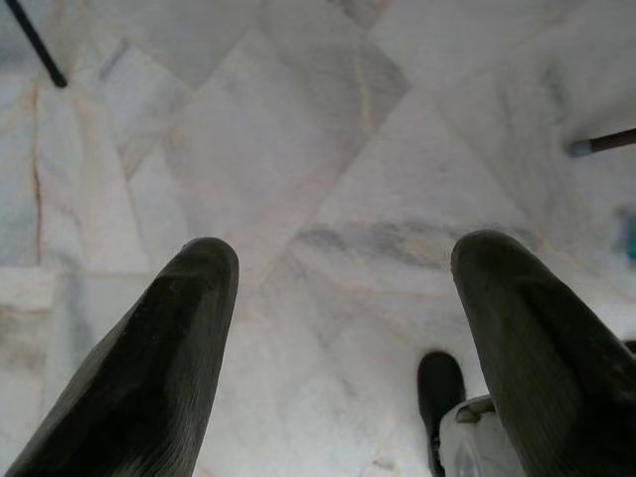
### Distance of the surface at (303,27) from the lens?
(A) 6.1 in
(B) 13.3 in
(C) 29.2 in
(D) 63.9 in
C

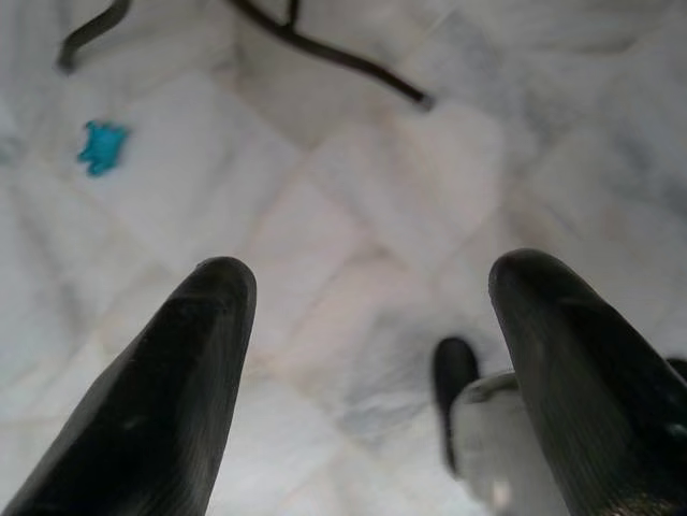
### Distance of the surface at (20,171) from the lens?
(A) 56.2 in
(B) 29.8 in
B

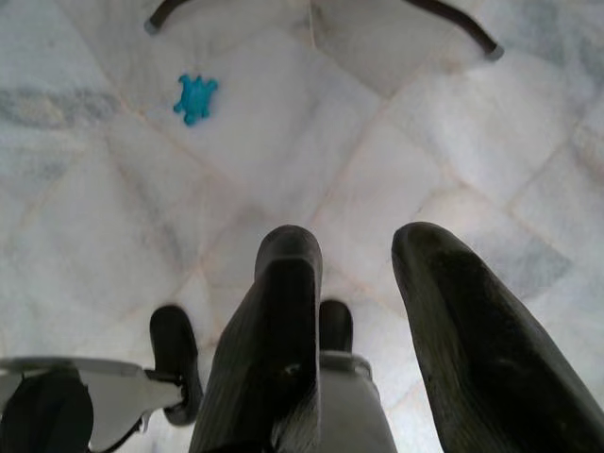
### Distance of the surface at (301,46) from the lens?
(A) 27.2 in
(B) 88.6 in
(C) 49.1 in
A

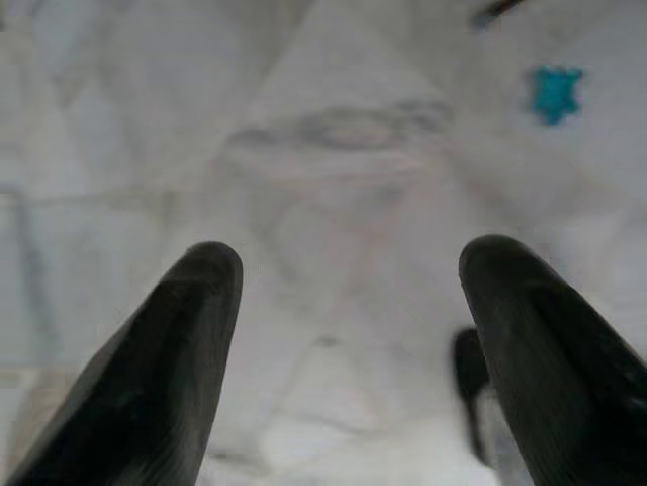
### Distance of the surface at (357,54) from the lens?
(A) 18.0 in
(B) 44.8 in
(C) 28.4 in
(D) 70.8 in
C

